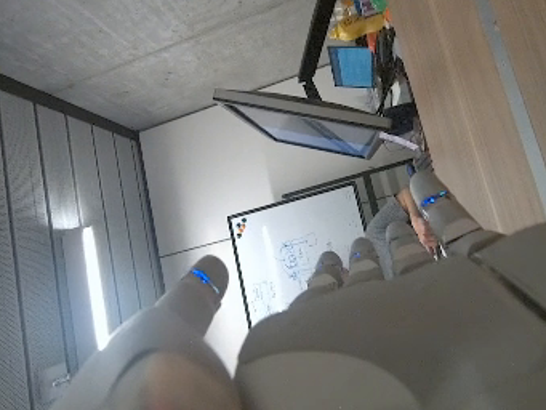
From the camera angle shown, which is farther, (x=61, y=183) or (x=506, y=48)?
(x=61, y=183)

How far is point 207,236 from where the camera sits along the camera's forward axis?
8.174ft

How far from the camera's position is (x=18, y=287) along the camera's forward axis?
5.027ft

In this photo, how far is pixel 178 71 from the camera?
1990mm

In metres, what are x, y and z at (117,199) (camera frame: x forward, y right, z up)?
(2.265, -0.994, 0.036)

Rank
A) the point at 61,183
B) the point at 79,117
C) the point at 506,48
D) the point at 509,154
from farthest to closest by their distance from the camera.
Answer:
1. the point at 79,117
2. the point at 61,183
3. the point at 509,154
4. the point at 506,48

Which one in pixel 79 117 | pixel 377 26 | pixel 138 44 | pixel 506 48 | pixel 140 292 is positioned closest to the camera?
pixel 506 48

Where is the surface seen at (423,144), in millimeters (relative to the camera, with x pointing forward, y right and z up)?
(677, 287, 107)

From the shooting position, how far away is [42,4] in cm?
129.5

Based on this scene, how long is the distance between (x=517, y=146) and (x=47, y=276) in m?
1.919

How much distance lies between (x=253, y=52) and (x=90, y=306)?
58.97 inches

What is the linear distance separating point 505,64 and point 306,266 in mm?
1876

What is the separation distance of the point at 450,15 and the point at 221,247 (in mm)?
2256

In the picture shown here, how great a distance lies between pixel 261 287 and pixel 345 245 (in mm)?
542

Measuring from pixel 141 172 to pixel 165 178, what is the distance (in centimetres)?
17.7

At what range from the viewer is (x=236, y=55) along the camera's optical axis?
6.484 feet

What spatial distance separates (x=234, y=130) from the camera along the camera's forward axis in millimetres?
2494

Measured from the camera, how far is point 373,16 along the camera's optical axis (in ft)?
3.979

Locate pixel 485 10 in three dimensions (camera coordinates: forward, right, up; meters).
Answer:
(0.247, 0.150, 0.127)

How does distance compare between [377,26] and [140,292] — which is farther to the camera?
[140,292]

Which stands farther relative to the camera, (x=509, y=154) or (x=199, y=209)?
(x=199, y=209)

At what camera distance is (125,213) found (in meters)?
2.322

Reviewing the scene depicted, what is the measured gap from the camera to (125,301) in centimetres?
216.2
